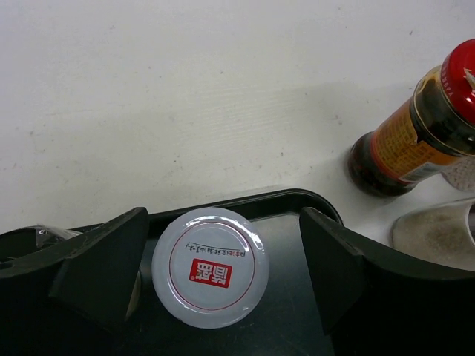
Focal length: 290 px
The remaining forward travel before the fingers are even with the red-capped jar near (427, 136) is 6.1cm.
The gap from the gripper tips to the black tray near (283, 326) is around 13.6cm.
The lateral correction needed for the red-capped jar is to the right.
